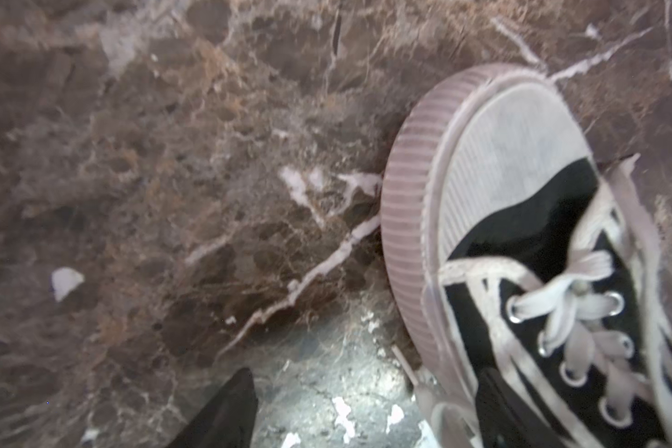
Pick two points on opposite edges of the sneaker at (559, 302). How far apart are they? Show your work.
Actual span ≈ 11.0 cm
Endpoints: (413, 381), (659, 249)
Span in pixels = sqrt((659 - 413)^2 + (381 - 249)^2) = 279 px
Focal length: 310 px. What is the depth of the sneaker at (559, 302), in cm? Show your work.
Distance = focal length * actual span / span in pixels = 310 * 11.0 / 279 = 12.2 cm
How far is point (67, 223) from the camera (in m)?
0.106
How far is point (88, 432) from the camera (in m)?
0.109
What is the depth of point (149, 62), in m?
0.112
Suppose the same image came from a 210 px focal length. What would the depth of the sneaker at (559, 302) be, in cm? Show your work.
Distance = focal length * actual span / span in pixels = 210 * 11.0 / 279 = 8.3 cm
